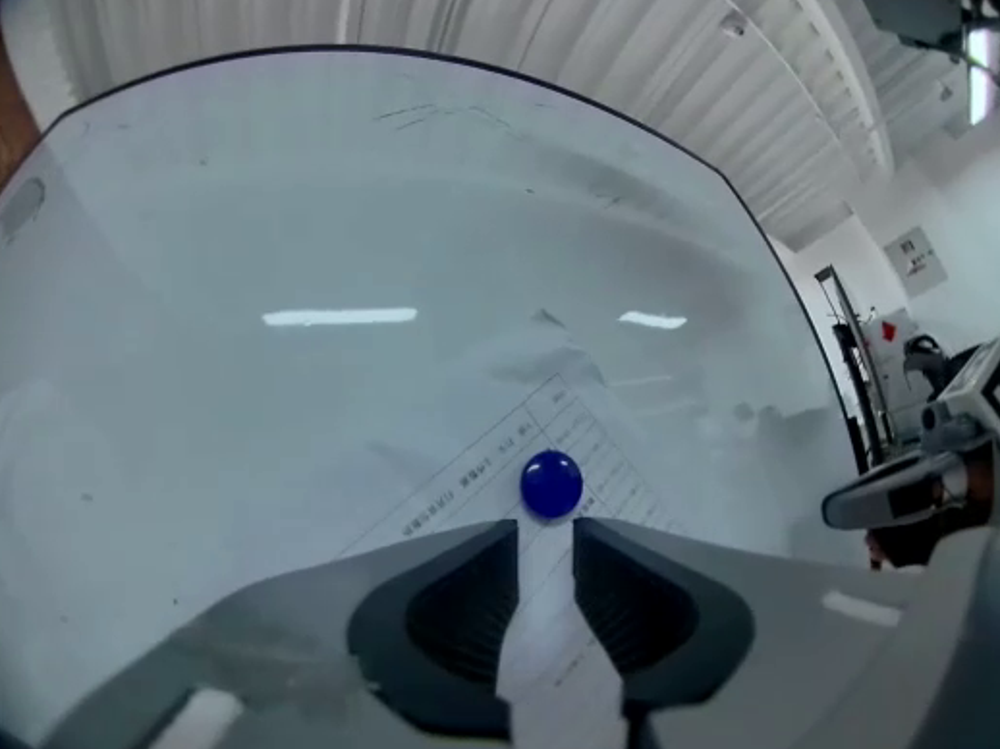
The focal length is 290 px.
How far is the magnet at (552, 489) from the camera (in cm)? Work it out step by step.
Physical span ≈ 3.2 cm
Endpoints: (552, 450), (552, 522)
Apparent span = 522 - 450 = 72 px
Distance from the camera = focal length · physical span / apparent span = 290 · 3.2 / 72 = 12.9 cm
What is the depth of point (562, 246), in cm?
18.1
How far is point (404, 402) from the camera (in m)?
0.113
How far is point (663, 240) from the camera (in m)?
0.241
